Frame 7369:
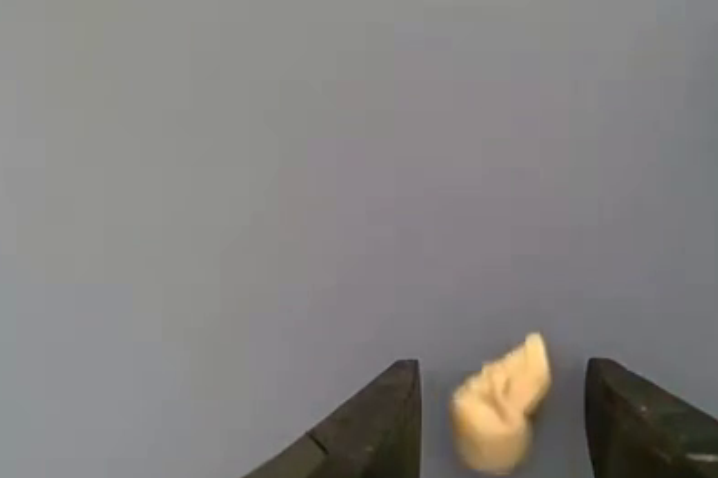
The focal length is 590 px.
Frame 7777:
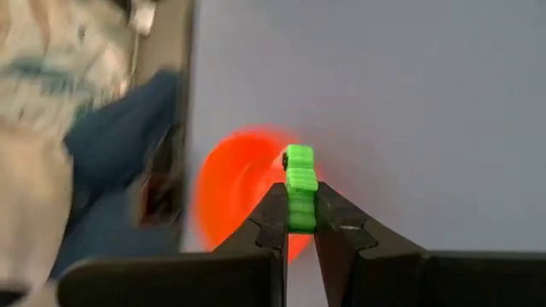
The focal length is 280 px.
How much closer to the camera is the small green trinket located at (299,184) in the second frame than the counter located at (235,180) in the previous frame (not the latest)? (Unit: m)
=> 0.029 m
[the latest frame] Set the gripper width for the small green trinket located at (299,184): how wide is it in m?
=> About 0.011 m
